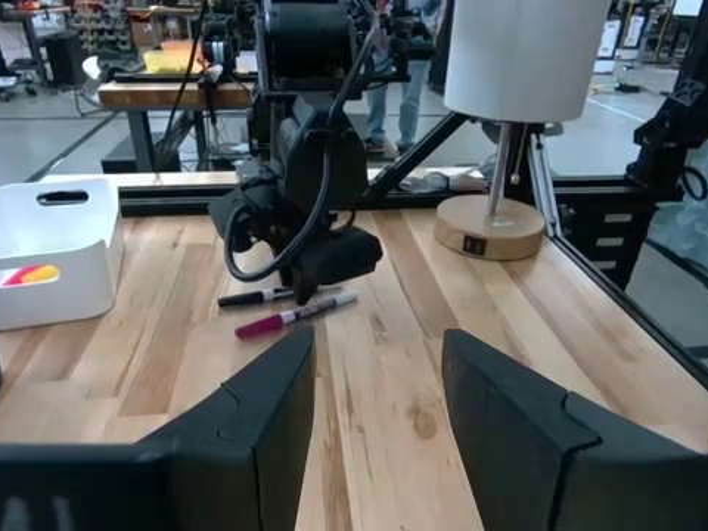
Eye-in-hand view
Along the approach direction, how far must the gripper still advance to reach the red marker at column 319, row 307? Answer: roughly 353 mm
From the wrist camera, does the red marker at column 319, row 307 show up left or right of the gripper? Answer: left
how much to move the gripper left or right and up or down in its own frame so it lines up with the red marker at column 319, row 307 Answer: left by 37 mm and down by 150 mm
